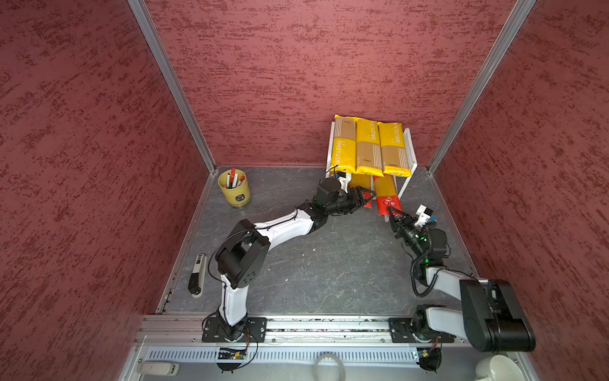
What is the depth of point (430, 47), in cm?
81.0
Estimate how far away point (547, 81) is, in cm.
66.0
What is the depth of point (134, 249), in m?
0.73
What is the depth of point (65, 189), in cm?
52.2
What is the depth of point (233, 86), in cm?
92.1
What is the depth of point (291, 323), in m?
0.78
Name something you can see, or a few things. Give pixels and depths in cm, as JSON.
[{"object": "white cable loop", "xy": [337, 358], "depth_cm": 70.9}, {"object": "yellow chopstick holder cup", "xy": [233, 184], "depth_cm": 101.7}]
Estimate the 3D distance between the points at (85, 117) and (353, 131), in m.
0.78
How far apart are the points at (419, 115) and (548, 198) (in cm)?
55.1
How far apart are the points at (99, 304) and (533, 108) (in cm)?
135.6
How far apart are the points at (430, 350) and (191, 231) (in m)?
1.02
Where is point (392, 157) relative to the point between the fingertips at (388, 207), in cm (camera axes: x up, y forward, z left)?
17.2, -6.1, 0.8
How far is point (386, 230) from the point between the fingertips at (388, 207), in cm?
20.0
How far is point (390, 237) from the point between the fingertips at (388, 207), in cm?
20.3
